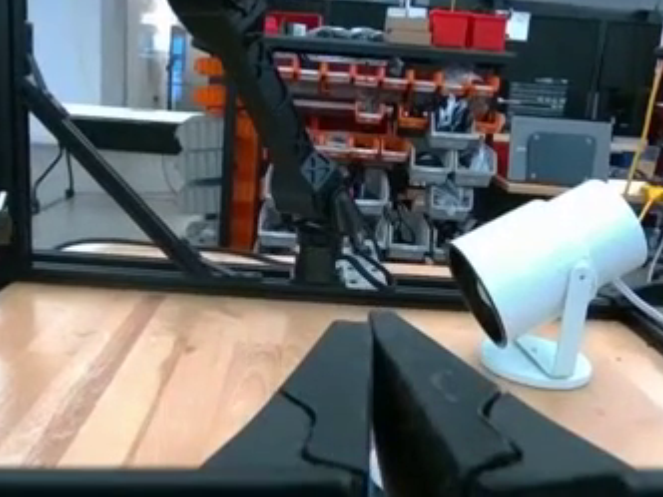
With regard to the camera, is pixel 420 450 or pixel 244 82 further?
pixel 244 82

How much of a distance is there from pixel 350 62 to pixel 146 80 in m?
2.738

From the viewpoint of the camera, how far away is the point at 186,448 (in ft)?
1.506

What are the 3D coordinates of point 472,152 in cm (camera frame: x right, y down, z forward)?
(49.9, -34.4, 232.5)

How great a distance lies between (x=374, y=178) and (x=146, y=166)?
174.1cm

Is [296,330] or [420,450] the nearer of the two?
[420,450]

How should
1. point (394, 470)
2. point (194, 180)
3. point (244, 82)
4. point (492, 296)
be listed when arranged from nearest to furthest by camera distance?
point (394, 470)
point (492, 296)
point (244, 82)
point (194, 180)

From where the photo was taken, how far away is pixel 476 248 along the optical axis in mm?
584

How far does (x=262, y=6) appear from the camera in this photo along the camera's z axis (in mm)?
584

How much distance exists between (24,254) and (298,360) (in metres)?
0.367

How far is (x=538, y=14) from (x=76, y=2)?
3171 millimetres

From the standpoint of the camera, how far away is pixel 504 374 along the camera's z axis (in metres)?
0.607

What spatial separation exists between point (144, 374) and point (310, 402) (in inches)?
20.48

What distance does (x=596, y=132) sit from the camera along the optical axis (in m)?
2.283

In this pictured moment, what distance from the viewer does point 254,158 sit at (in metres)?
2.643

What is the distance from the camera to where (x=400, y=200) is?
2.352 meters

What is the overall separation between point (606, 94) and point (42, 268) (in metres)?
4.132

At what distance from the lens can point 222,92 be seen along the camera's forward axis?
2669 mm

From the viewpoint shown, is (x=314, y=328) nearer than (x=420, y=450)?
No

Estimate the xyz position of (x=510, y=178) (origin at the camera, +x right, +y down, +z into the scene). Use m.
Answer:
(0.632, -0.250, 2.324)

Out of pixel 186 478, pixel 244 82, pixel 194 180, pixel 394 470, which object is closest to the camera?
pixel 186 478

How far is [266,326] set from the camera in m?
0.686

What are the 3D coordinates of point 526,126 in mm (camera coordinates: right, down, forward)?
(686, -433, 2309)
